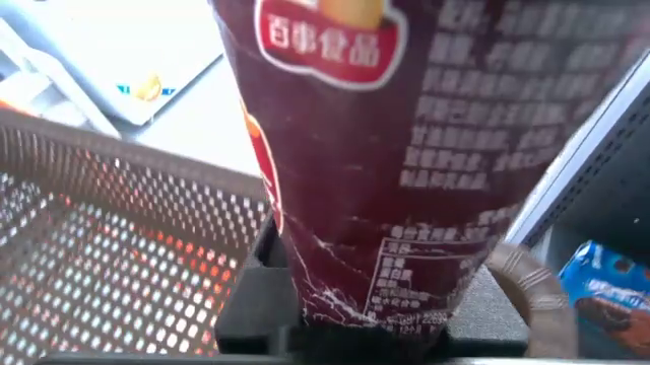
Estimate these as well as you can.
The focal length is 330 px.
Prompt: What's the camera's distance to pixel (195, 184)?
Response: 23.9 cm or so.

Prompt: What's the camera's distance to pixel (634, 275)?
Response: 39.8 cm or so.

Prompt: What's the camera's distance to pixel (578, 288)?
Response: 43.2 cm or so.

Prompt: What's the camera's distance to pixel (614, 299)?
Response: 40.4 cm or so.

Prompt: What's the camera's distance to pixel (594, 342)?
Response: 43.0 cm or so.

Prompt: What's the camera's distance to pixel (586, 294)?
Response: 42.7 cm or so.

